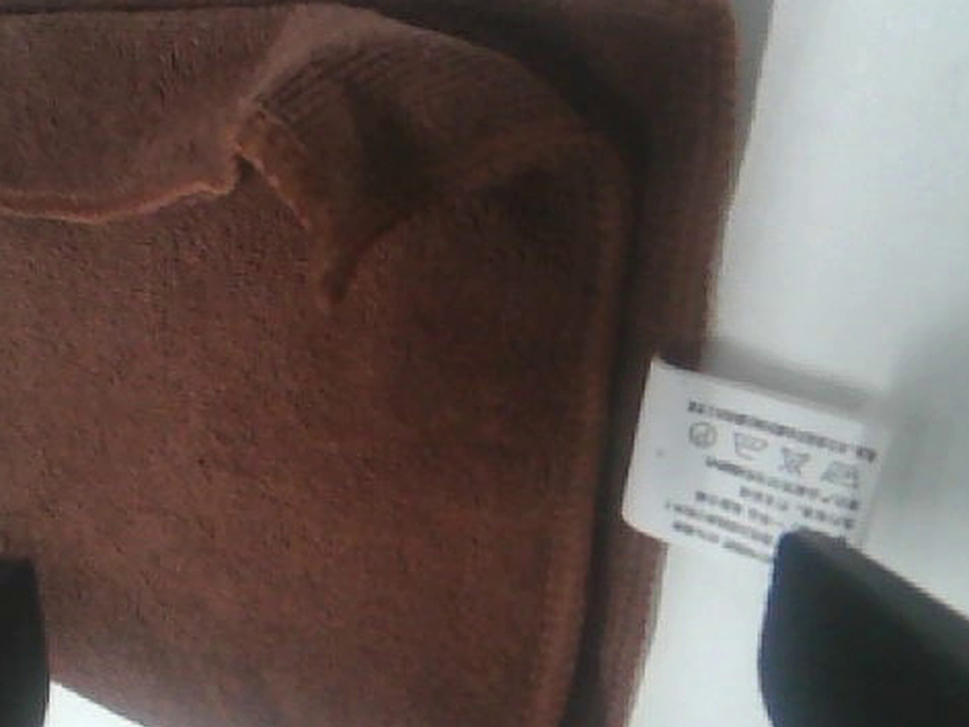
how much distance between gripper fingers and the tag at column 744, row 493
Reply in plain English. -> The separation between the fingertips and the tag at column 744, row 493 measures 6.0 centimeters.
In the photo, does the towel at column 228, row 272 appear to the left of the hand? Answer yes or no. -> Yes.
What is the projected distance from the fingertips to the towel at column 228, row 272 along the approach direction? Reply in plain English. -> The gripper's remaining advance to be level with the towel at column 228, row 272 is 7.8 centimeters.
